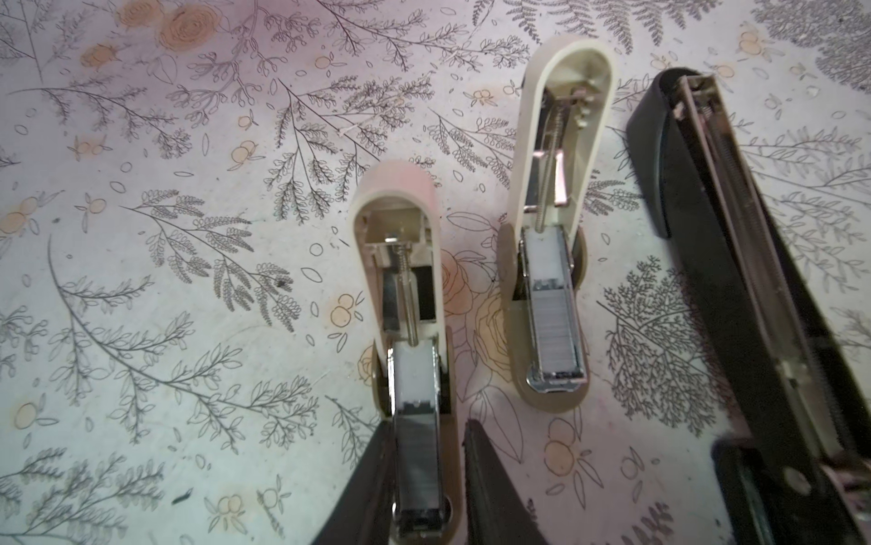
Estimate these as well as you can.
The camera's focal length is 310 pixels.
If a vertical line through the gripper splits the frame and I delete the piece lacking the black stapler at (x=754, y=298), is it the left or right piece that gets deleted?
left
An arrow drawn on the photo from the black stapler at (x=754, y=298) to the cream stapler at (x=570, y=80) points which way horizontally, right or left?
left
